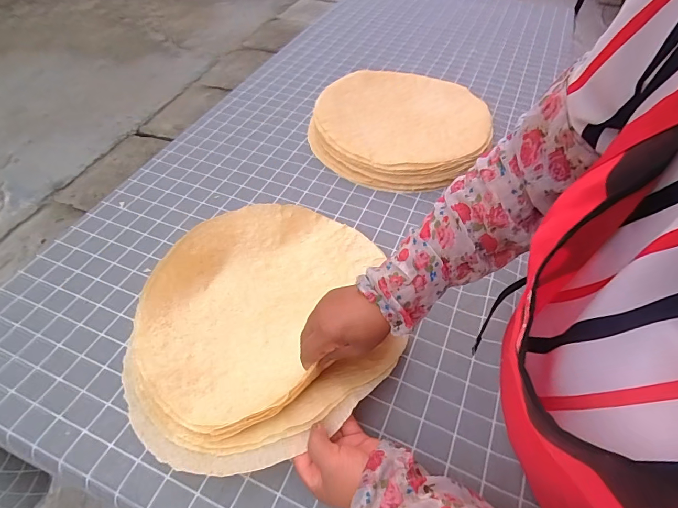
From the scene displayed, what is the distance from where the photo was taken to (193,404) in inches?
18.09

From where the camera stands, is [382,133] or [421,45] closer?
[382,133]

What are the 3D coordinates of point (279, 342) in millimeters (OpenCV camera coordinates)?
(-80, 118, 517)

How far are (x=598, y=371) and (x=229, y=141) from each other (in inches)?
30.96

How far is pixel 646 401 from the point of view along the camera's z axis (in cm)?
19.5

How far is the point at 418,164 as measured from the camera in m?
0.71

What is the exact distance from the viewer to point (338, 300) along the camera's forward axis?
415 mm

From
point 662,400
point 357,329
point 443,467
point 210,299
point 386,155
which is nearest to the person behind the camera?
point 662,400

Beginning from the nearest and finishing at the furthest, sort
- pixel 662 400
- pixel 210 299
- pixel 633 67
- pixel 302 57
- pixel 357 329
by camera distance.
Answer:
pixel 662 400
pixel 633 67
pixel 357 329
pixel 210 299
pixel 302 57

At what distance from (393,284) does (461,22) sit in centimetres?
123.8

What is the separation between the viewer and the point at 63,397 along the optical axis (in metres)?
0.48

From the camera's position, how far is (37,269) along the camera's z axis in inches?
23.89

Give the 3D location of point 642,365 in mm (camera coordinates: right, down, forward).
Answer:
(154, 57, 197)

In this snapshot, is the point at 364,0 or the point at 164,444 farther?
the point at 364,0

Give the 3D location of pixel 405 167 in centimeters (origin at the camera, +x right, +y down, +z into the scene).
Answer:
(12.3, -15.8, 71.0)

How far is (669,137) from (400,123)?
647 mm

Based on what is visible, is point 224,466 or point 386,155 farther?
point 386,155

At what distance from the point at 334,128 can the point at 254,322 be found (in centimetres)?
42.8

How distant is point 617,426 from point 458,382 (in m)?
0.31

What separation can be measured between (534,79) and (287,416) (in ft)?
3.50

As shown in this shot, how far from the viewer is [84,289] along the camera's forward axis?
585mm

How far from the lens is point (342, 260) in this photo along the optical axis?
1.996 ft

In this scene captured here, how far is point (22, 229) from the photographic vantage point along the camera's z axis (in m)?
1.68
